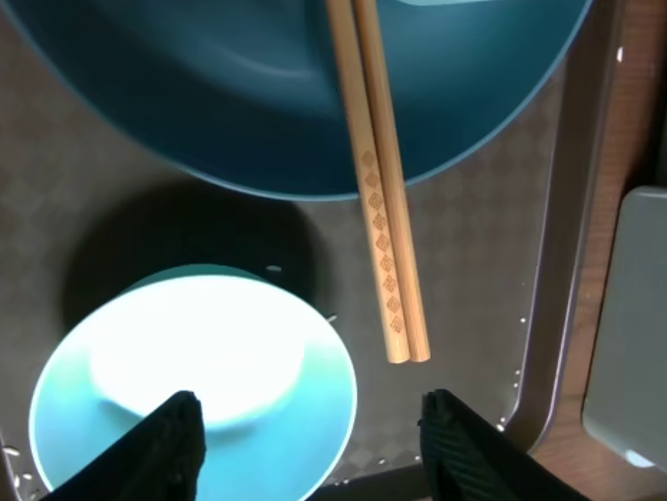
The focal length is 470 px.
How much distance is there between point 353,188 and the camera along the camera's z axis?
0.160 meters

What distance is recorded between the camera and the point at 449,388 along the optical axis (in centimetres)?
26.4

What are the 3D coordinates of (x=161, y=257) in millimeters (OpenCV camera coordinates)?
(-73, 3, 195)

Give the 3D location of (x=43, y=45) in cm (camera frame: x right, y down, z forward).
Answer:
(-7.9, -5.6, 12.2)

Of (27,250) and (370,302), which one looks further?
(370,302)

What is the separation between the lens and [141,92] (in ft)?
0.492

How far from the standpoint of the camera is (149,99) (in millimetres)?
151

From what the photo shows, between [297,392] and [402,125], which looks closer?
[402,125]

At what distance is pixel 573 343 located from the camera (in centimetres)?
28.7

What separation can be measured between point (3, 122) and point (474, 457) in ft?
0.612

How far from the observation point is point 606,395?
0.950ft

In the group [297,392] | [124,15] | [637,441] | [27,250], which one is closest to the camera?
[124,15]

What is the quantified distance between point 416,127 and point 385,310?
72 mm

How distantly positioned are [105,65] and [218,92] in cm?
4.4

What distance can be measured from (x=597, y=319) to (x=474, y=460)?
260 mm

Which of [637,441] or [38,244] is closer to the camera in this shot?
[38,244]

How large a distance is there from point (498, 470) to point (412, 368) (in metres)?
0.192

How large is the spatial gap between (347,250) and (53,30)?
0.141 meters

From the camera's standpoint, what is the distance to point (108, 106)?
132 mm

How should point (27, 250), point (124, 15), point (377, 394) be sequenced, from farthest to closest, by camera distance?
1. point (377, 394)
2. point (27, 250)
3. point (124, 15)

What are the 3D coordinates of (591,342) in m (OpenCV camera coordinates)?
(0.157, 0.056, 0.291)

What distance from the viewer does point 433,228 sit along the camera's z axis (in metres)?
0.230

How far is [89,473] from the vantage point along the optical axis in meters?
0.061
